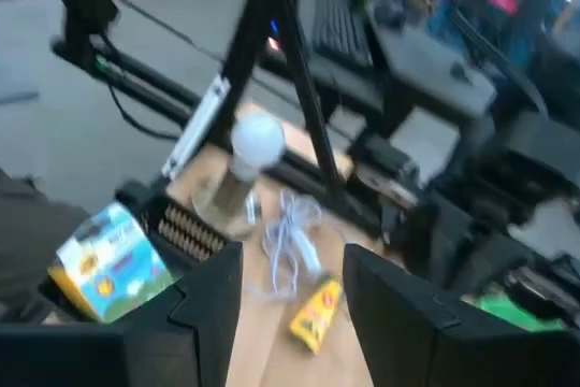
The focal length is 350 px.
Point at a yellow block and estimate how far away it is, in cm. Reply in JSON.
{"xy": [315, 310], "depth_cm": 39.3}
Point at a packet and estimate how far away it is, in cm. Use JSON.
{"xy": [114, 263], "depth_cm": 28.1}
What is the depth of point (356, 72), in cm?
85.3
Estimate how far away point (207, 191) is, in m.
0.450
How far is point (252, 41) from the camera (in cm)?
43.4
